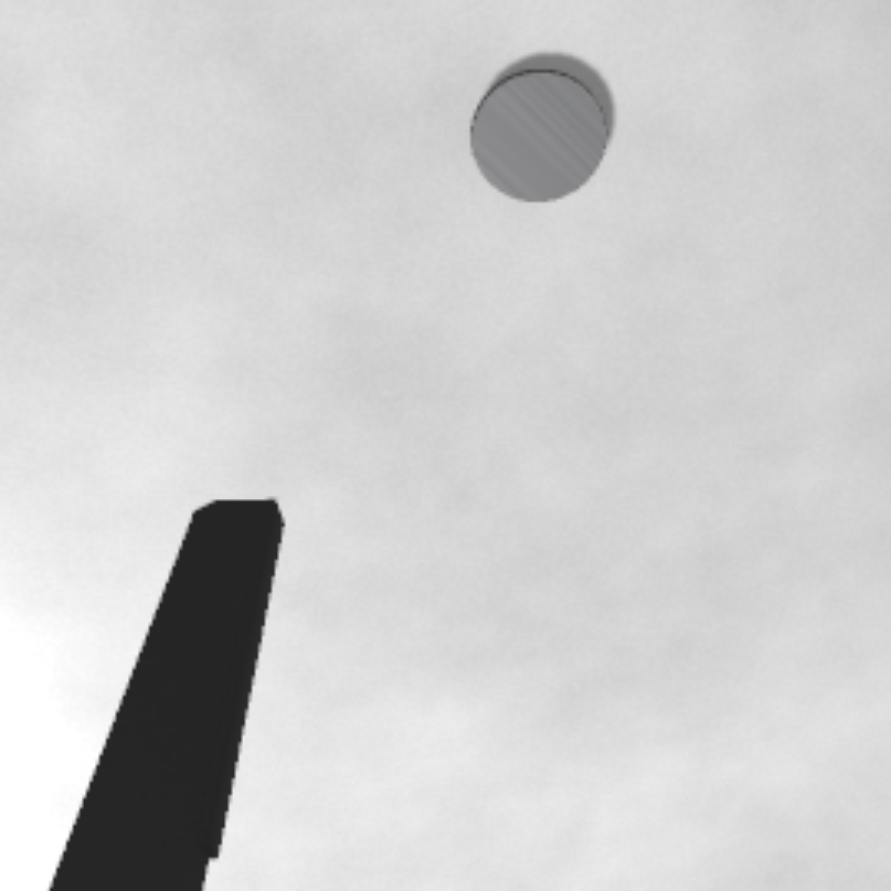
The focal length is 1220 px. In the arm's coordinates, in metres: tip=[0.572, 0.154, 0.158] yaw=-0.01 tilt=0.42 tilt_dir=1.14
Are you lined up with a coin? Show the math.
Coin: pixel (538, 134)
Spot straight below the gripper: (558, 174)
Offset right in the picture ≈ -0.004 m
Offset up in the picture ≈ 0.007 m
Picture right, in the arm's axes = (cos(yaw), sin(yaw)) = (cos(-0.01), sin(-0.01)) = (1.000, -0.010)
Picture up, in the arm's axes = (-sin(yaw), cos(yaw)) = (0.010, 1.000)
Move = offset right * picture right + offset up * picture up = -0.004 * (1.000, -0.010) + 0.007 * (0.010, 1.000) = (-0.004, 0.007) m
New position = tip + move = (0.572, 0.154) + (-0.004, 0.007) = (0.568, 0.161) m
Distance to move = sqrt((-0.004)^2 + 0.007^2) = 0.008 m
Lined up (within 0.02 m)? 0.008 < 0.02, so yes
